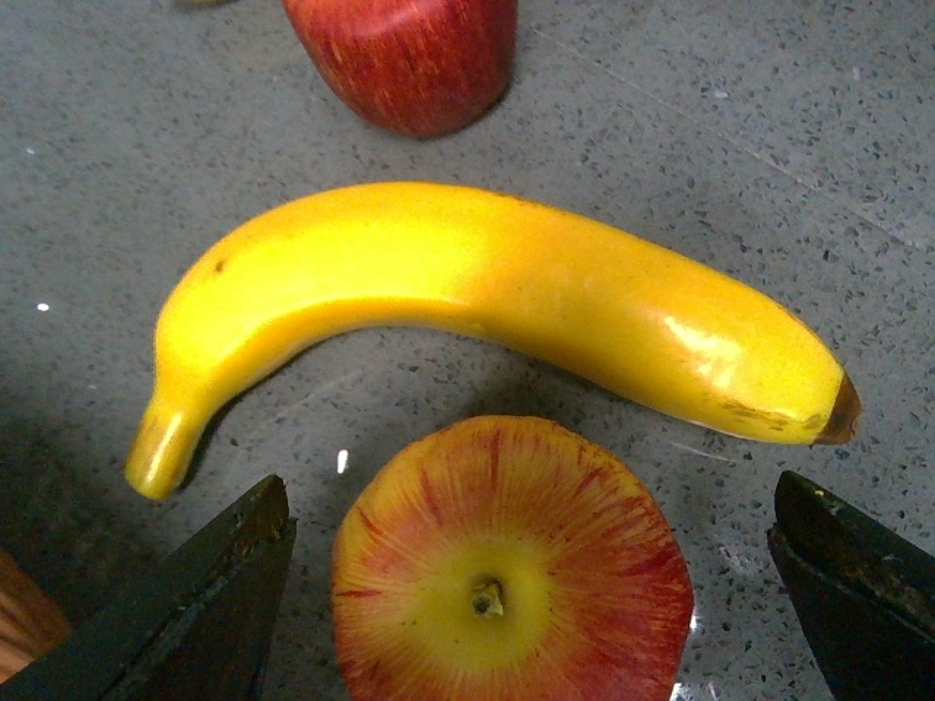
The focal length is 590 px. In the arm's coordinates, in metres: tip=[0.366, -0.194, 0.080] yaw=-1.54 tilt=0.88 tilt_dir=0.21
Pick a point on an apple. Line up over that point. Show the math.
Apple: at (512, 564)
Going straight down, the gripper lands at: (517, 481)
Offset right in the picture ≈ -0.001 m
Offset up in the picture ≈ -0.014 m
Picture right, in the arm's axes = (cos(yaw), sin(yaw)) = (cos(-1.54), sin(-1.54)) = (0.031, -1.000)
Picture up, in the arm's axes = (-sin(yaw), cos(yaw)) = (1.000, 0.031)
Move = offset right × picture right + offset up × picture up = -0.001 × (0.031, -1.000) + (-0.014) × (1.000, 0.031) = (-0.014, 0.001) m
Target = tip + move = (0.366, -0.194) + (-0.014, 0.001) = (0.352, -0.193) m
Distance to move = √((-0.014)² + 0.001²) = 0.014 m
Lined up before the move (within 0.02 m)? 0.014 < 0.02, so yes
